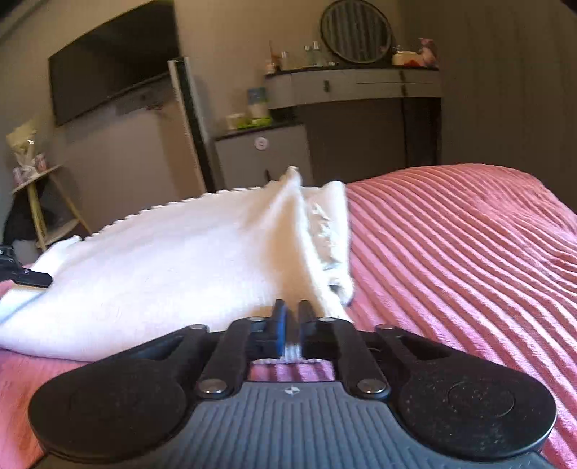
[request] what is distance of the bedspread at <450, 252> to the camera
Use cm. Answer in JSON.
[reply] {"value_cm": 16.9}
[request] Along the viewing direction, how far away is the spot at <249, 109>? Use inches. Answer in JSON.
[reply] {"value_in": 51.2}
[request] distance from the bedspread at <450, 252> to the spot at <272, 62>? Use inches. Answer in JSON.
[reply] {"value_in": 55.5}
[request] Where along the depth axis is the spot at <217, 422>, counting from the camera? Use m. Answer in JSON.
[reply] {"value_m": 0.044}
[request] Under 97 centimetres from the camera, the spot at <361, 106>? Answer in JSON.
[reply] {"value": false}
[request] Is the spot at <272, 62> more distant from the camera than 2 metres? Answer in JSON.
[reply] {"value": false}
